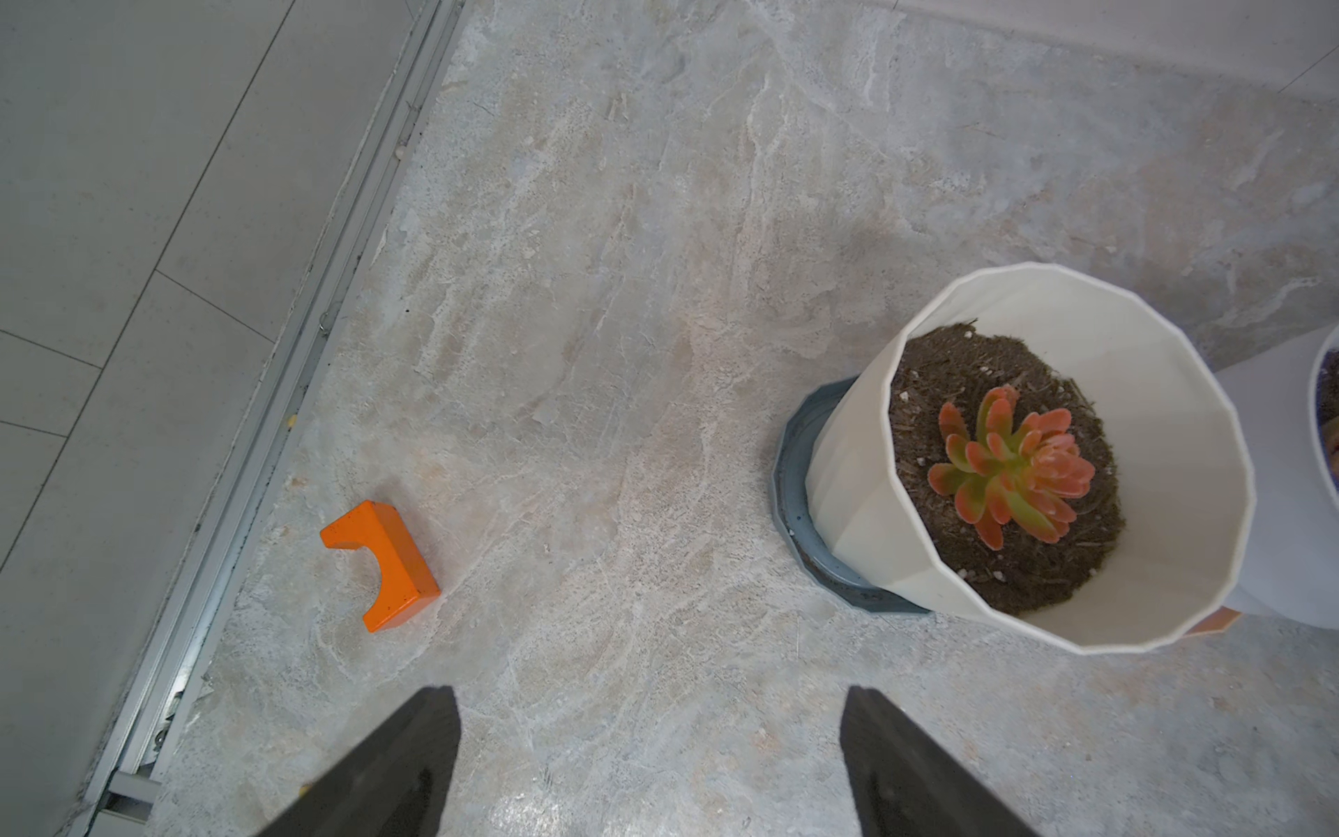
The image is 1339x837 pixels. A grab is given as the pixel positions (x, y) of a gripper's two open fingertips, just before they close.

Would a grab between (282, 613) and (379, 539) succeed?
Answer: No

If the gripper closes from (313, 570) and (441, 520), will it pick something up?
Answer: Yes

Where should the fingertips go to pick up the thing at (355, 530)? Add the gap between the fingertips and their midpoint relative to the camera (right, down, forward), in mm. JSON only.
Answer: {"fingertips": [[363, 494], [440, 620]], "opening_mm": 84, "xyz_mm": [-144, 63, 270]}

